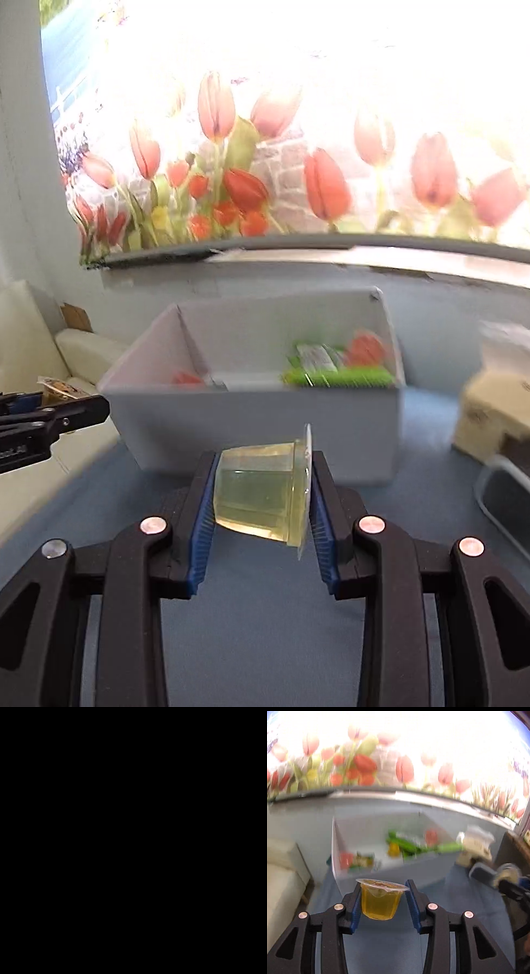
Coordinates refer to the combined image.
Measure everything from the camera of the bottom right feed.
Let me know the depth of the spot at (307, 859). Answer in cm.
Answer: 63.4
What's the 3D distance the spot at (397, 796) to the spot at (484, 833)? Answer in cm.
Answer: 36.1
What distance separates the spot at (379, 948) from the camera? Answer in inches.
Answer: 6.8
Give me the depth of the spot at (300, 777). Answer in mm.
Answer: 317
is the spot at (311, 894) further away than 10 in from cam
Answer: yes
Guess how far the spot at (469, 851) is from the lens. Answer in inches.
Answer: 14.0
